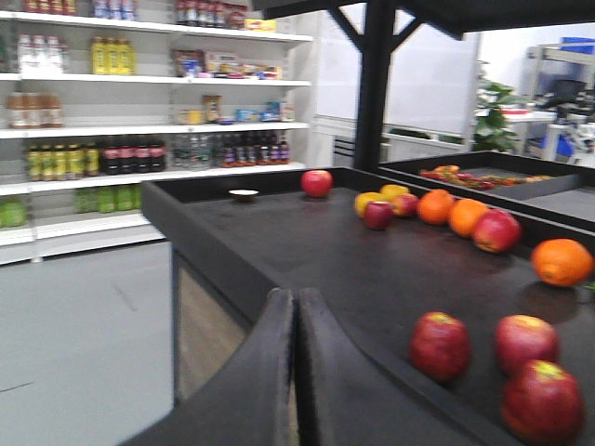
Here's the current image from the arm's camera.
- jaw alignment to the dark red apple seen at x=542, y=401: right: 24.4 cm, down: 26.9 cm
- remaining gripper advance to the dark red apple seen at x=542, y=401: 25.0 cm
